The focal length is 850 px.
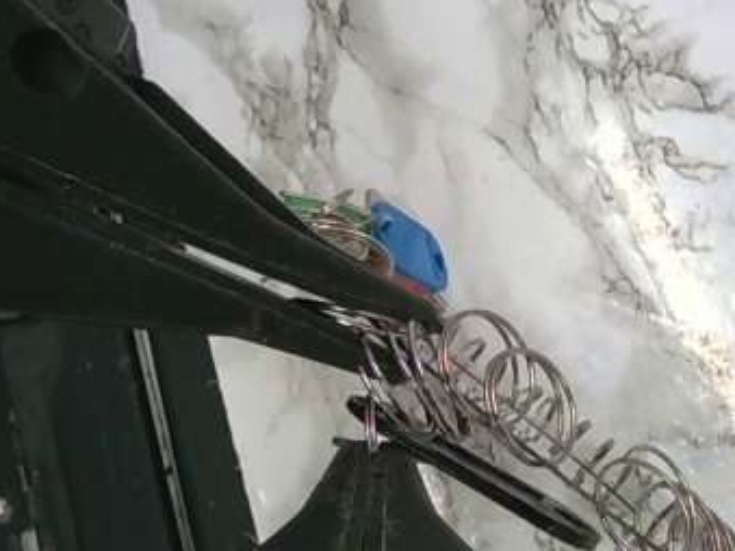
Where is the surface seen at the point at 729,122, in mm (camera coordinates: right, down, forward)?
(136, -57, 317)

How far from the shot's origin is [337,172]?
0.369 m

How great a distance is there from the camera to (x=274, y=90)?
1.289 feet

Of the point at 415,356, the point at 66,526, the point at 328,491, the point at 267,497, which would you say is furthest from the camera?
the point at 66,526

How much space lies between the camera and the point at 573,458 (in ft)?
0.979

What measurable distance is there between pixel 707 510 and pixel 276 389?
0.172 meters

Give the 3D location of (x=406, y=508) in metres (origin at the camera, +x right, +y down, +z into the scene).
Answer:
(0.005, 0.030, 0.108)

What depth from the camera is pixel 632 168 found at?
32.4 centimetres

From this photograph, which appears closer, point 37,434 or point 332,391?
point 332,391

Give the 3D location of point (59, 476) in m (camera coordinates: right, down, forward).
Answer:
(-0.134, 0.088, 0.371)

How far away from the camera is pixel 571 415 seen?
30.1 centimetres

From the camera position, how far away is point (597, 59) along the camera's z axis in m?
0.343

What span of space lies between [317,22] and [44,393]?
0.207 metres

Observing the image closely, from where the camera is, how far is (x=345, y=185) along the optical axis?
14.38 inches

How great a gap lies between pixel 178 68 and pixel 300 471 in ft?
0.665

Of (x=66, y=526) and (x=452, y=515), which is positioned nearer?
(x=452, y=515)

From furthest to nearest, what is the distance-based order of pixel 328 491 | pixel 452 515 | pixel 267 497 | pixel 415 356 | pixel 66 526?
pixel 66 526, pixel 267 497, pixel 452 515, pixel 415 356, pixel 328 491

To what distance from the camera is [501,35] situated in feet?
1.185

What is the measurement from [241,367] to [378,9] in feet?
0.551

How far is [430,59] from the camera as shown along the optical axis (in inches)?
14.54

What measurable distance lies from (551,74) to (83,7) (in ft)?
0.754

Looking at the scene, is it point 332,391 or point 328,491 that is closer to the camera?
point 328,491

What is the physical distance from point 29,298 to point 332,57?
28.8 cm
